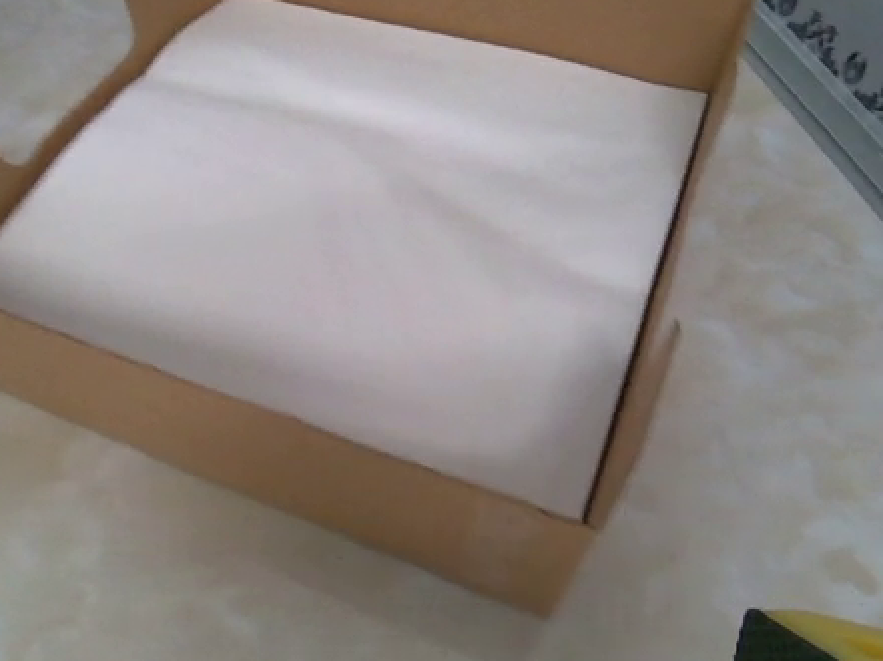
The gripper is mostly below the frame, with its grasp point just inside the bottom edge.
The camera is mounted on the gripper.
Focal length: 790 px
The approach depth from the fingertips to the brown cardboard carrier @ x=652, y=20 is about 23.3 centimetres.
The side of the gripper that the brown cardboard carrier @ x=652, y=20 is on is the right.
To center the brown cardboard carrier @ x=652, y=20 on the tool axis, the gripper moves 10.7 centimetres to the right and 6.0 centimetres up.
